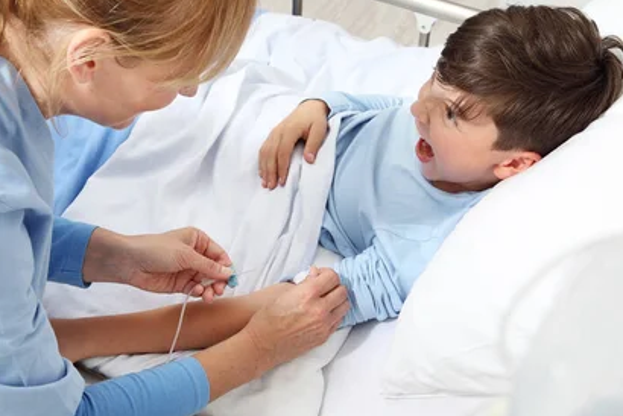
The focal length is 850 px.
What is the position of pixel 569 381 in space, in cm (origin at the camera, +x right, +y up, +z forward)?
(16, -11, 53)

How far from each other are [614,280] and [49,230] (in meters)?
0.68

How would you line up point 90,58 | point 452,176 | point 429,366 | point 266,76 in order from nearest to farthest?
point 90,58, point 429,366, point 452,176, point 266,76

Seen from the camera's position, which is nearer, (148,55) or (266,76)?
(148,55)

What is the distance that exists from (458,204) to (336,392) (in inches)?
12.7

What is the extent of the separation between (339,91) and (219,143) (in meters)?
0.23

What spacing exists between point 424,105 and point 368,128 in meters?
0.21

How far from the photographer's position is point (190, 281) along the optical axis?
1234 millimetres

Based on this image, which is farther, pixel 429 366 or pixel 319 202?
pixel 319 202

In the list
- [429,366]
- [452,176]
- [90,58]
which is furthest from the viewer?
[452,176]

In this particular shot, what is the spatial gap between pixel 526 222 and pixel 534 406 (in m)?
0.46

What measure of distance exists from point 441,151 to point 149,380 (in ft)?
1.68

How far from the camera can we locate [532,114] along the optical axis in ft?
3.78

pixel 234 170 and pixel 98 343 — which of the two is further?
pixel 234 170

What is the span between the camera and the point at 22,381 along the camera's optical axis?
0.89 metres

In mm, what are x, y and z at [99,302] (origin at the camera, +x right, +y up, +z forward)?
(-315, -141, 1291)

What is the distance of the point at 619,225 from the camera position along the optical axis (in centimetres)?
93

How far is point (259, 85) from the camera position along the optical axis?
1543mm

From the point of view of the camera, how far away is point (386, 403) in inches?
44.3

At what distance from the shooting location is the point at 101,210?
4.56ft

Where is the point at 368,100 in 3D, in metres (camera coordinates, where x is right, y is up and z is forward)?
(0.10, 0.19, 1.49)

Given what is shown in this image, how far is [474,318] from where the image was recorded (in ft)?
3.23

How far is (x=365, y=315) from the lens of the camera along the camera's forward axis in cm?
122
